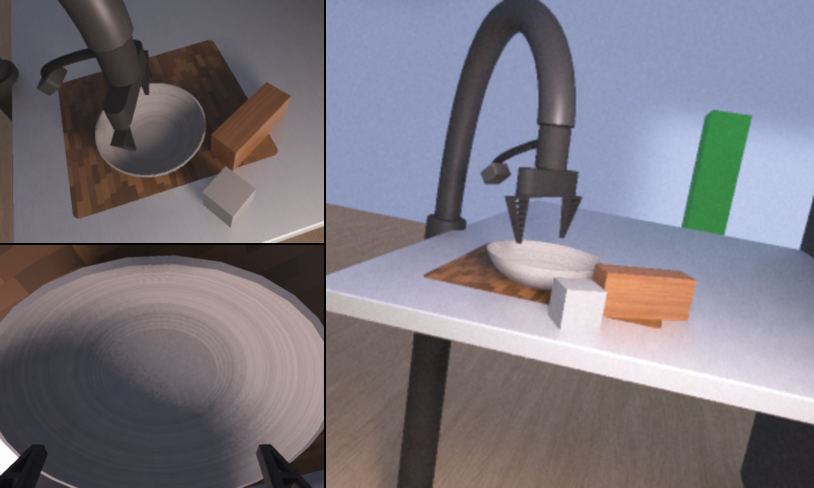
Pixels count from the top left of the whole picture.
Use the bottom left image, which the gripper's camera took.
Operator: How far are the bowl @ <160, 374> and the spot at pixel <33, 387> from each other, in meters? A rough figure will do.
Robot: 0.08
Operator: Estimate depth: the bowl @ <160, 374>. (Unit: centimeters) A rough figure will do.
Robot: 19
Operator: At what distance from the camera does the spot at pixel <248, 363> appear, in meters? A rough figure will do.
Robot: 0.18
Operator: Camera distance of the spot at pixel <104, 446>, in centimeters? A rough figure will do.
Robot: 22
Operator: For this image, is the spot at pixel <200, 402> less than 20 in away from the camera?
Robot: Yes
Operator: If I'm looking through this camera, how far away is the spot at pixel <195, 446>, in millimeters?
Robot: 224
